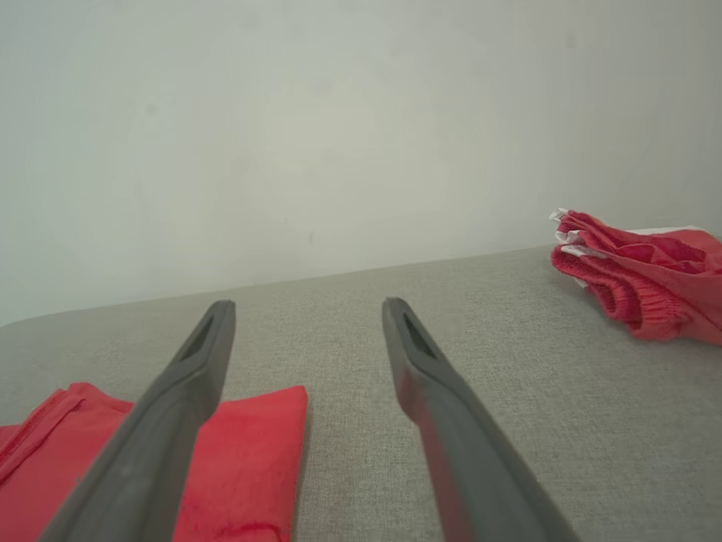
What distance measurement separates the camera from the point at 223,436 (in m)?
0.210

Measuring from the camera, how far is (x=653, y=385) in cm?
23.9

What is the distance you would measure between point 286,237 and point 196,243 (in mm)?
163

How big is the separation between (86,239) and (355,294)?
55.8 cm

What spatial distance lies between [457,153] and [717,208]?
380mm

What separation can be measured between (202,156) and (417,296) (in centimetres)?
41.7

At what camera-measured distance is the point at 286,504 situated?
18.0 centimetres

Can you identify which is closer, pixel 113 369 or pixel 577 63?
pixel 113 369

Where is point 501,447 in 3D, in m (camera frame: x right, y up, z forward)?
(0.025, -0.031, 0.066)

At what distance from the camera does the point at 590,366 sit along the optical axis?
258 millimetres

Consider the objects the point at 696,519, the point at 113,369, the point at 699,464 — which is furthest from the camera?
the point at 113,369

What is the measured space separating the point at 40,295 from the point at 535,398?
88.7 cm

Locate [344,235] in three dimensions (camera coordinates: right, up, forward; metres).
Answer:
(-0.030, 0.059, 0.612)

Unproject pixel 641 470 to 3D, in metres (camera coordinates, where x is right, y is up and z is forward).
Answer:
(0.143, -0.102, 0.192)

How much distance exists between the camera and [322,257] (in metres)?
0.628

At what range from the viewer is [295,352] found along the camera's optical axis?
314 mm

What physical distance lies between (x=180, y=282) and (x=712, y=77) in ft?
2.755

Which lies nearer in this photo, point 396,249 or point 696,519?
point 696,519

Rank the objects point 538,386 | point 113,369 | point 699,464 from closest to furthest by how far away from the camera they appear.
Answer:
1. point 699,464
2. point 538,386
3. point 113,369

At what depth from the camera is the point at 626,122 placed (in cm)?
53.6

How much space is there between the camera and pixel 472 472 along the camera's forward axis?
2.46 inches

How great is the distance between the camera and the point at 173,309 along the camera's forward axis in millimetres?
447

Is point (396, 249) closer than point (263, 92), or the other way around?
point (263, 92)
